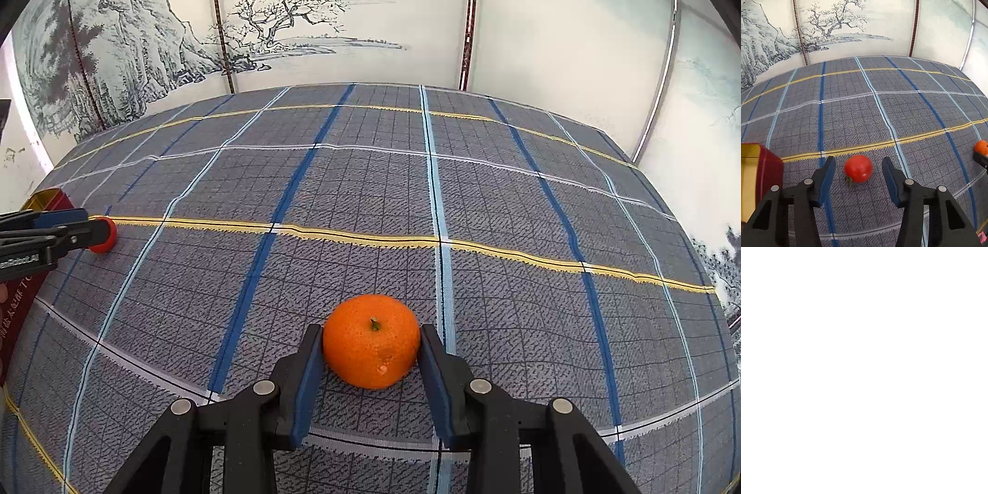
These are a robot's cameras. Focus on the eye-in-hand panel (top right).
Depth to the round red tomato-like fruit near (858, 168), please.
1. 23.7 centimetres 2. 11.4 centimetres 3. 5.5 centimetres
2.

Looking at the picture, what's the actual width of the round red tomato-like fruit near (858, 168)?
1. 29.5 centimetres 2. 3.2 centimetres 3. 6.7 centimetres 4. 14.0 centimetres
2.

